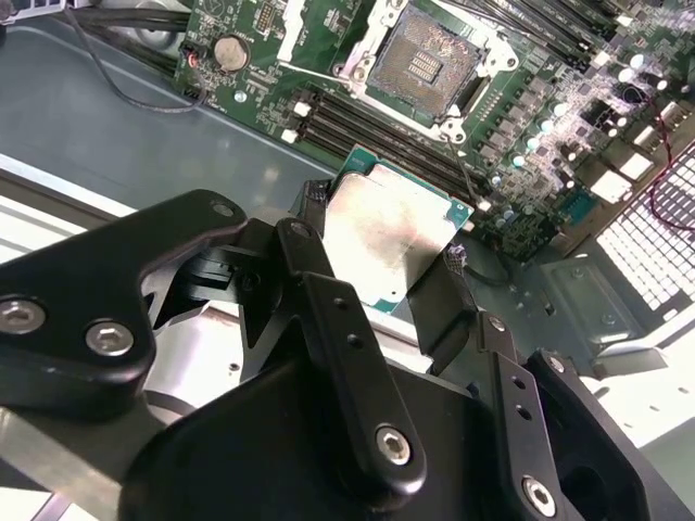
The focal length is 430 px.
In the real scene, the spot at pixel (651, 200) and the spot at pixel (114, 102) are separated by 32.5 cm, point to point.
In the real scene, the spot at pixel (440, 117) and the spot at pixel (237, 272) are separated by 22.5 cm, point to point.
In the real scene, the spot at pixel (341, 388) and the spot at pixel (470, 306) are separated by 7.2 cm, point to point.
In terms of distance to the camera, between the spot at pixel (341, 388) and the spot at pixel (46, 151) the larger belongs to the spot at pixel (46, 151).
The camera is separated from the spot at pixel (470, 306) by 13.0 cm.
